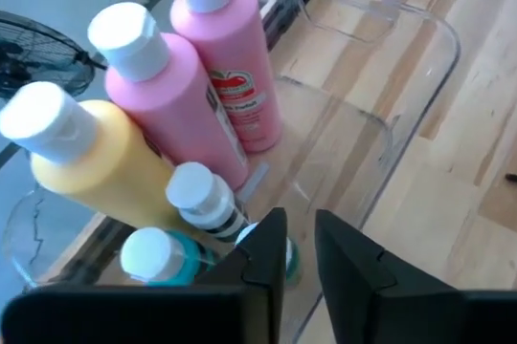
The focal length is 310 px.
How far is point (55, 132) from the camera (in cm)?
11.9
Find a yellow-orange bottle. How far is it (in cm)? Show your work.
Location: (95, 162)
Opposite edges: (77, 201), (117, 107)
Size in the image = sqrt((117 - 77)**2 + (201 - 107)**2) = 102 px
True size ~ 4.8 cm
Distance from the camera = focal length * true size / size in the image = 310 * 4.8 / 102 = 14.6 cm
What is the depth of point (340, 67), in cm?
31.4
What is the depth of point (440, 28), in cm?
31.6
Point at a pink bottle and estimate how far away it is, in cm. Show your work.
Location: (159, 87)
Opposite edges: (141, 126), (202, 67)
Size in the image = sqrt((202 - 141)**2 + (126 - 67)**2) = 85 px
True size ~ 4.4 cm
Distance from the camera = focal length * true size / size in the image = 310 * 4.4 / 85 = 16.0 cm
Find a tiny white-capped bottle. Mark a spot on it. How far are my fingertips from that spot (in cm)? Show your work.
Where the fingertips would meet: pixel (301, 228), depth ~ 11.0 cm
Tiny white-capped bottle: pixel (206, 202), depth ~ 17.2 cm
Ahead = object depth - fingertip depth = 17.2 - 11.0 = 6.2 cm
Right of the fingertips ~ -4.7 cm
Down from the fingertips ~ -0.4 cm
Distance = sqrt(ahead**2 + right**2 + down**2) = sqrt(6.2**2 + (-4.7)**2 + (-0.4)**2) = 7.8 cm
